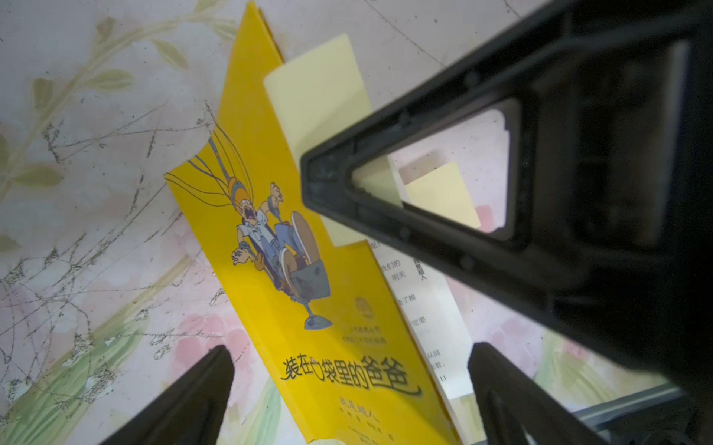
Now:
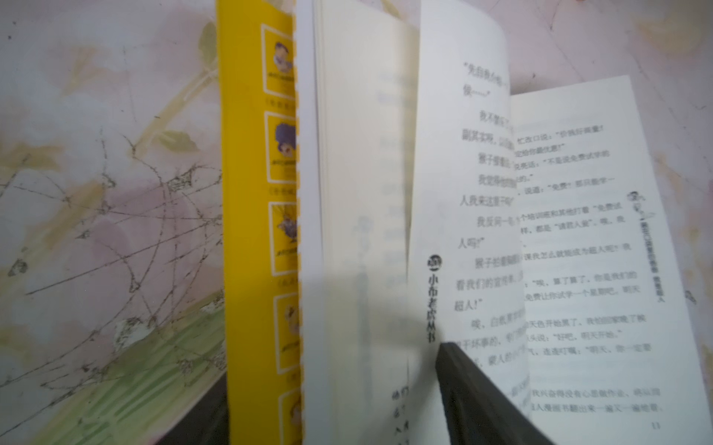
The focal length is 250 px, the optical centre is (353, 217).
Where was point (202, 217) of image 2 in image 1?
[39, 297]
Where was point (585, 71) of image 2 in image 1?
[415, 36]
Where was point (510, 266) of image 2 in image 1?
moved
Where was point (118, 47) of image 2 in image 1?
out of view
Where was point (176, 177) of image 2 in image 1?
[8, 271]
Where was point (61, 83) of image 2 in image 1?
out of view
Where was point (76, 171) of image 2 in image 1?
out of view
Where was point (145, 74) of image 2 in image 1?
out of view
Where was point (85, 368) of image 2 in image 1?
out of view
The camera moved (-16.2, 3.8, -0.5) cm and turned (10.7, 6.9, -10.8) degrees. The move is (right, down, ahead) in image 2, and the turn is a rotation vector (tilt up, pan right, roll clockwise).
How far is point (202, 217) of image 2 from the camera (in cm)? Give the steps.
Same point in image 1: (39, 297)
Lens distortion: small
With the camera's turn undone = (39, 297) rotated by (-10.7, -6.9, 10.8) degrees = (-98, 292)
Shift in x = -98 − 202 = -300 px
Pixels from centre = -98 − 353 = -451 px
Depth = (focal length × move right − pixels from centre × move ahead) ÷ shift = (250 × (-16.2) − (-451) × (-0.5)) ÷ (-300) = (-4050 − 225.5) ÷ (-300) = -4275.5 ÷ (-300) = 14.3 cm
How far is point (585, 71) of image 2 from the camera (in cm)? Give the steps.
Same point in image 1: (415, 36)
Lens distortion: small, but non-square pixels can throw off triangulation
Depth by eye ≈ 21.9 cm
